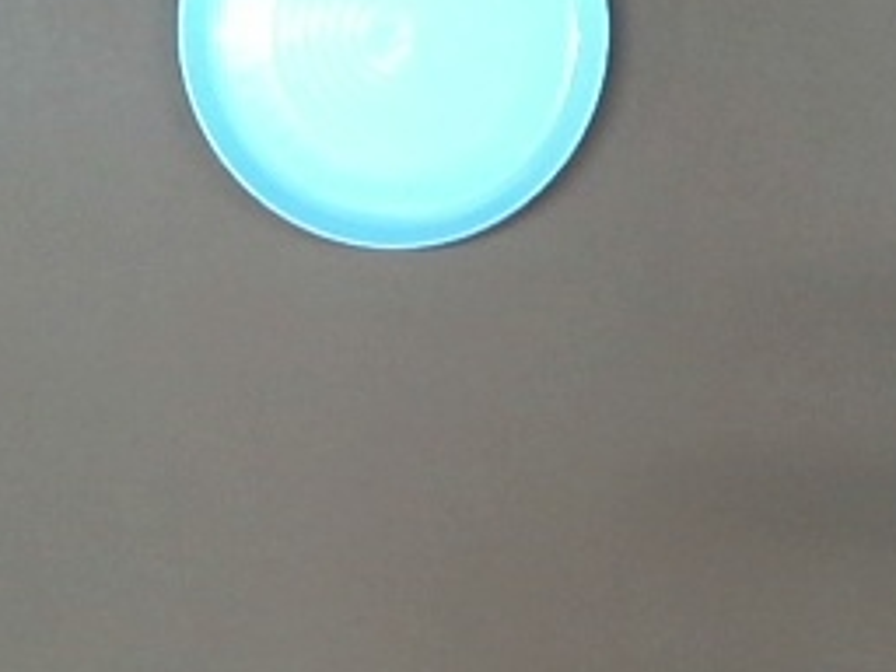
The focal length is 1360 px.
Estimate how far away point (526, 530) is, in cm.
62.8
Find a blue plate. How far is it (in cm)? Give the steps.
Position in the image: (397, 8)
Edge pixels: (180, 29), (607, 29)
Span in the image = 607 − 180 = 427 px
Physical span ≈ 18.3 cm
Distance from the camera = focal length × physical span / span in the image = 1360 × 18.3 / 427 = 58.3 cm
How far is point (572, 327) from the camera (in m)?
0.614
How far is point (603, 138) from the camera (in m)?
0.602
